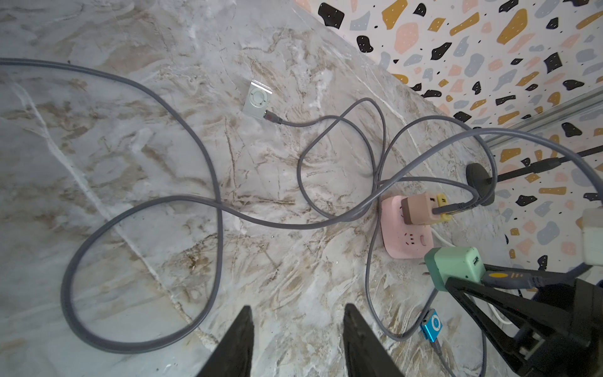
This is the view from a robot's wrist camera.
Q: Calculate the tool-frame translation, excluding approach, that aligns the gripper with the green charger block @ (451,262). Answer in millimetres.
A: Right by 155 millimetres, down by 64 millimetres.
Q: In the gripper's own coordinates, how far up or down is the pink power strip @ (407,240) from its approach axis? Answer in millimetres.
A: Down by 123 millimetres.
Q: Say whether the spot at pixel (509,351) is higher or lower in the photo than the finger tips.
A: Lower.
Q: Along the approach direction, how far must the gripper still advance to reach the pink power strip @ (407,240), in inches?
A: 8.2 inches.
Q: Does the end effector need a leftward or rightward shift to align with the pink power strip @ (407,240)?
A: Right.
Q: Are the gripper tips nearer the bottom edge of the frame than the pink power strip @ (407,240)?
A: Yes.
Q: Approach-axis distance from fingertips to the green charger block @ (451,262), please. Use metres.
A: 0.100 metres.
